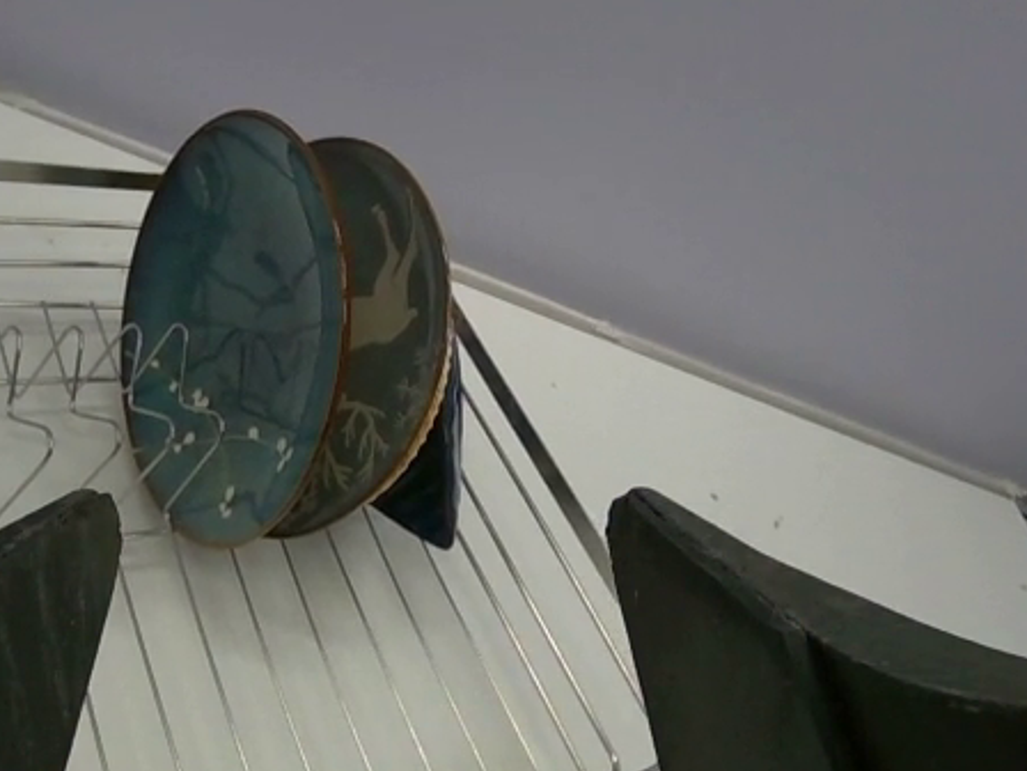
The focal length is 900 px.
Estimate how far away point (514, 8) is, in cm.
64.7
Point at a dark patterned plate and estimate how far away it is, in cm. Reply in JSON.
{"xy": [237, 278], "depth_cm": 43.2}
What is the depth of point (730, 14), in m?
0.64
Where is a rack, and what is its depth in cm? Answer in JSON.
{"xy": [333, 714], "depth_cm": 45.6}
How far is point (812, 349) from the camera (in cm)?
85.8
